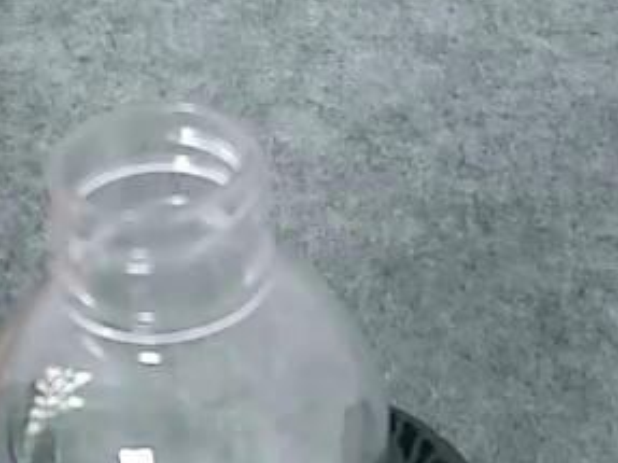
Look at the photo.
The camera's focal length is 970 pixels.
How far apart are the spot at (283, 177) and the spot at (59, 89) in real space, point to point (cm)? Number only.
7.7

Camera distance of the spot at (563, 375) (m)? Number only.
0.273

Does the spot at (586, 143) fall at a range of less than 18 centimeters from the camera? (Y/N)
N

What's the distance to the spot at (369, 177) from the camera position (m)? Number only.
0.295

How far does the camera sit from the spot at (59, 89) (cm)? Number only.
30.1

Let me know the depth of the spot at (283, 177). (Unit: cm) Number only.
29.3

